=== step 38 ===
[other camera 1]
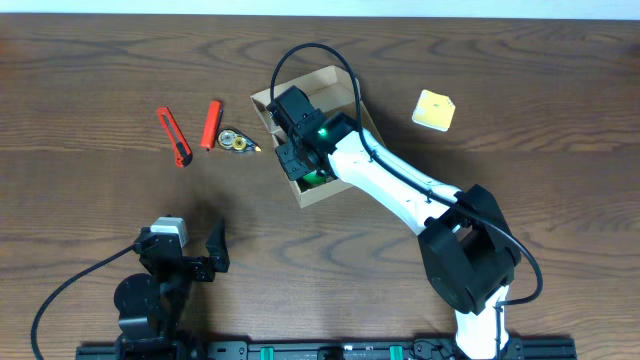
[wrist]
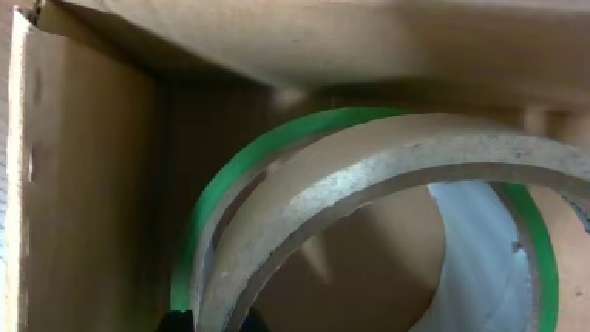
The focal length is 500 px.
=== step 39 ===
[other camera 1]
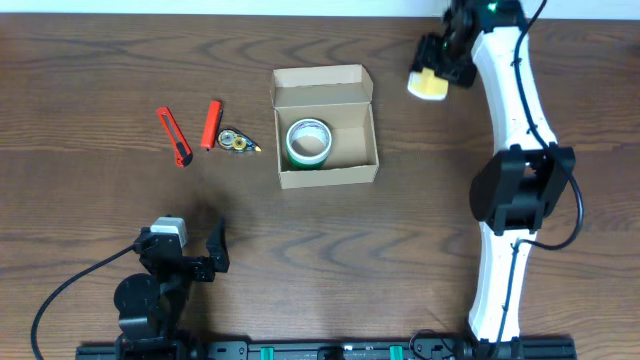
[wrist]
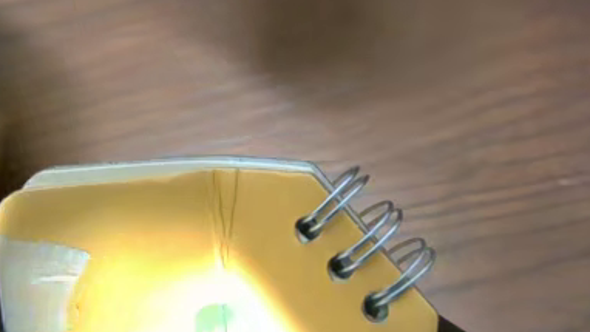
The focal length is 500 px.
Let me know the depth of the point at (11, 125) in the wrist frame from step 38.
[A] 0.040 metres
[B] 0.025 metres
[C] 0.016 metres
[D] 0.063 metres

[D]

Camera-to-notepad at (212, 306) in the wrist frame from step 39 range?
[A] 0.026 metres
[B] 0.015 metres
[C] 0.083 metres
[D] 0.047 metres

[C]

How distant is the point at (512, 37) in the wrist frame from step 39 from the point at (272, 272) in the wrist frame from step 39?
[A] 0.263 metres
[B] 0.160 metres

[B]

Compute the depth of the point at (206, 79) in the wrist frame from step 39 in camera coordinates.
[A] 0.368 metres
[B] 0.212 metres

[B]

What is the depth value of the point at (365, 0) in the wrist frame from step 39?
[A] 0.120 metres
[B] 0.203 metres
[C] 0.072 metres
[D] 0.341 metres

[B]

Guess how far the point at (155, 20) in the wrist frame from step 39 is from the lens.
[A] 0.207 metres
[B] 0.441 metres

[A]

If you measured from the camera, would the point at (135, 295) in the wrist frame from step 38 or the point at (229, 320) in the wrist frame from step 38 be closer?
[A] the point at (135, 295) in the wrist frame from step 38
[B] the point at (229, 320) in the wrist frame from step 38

[B]

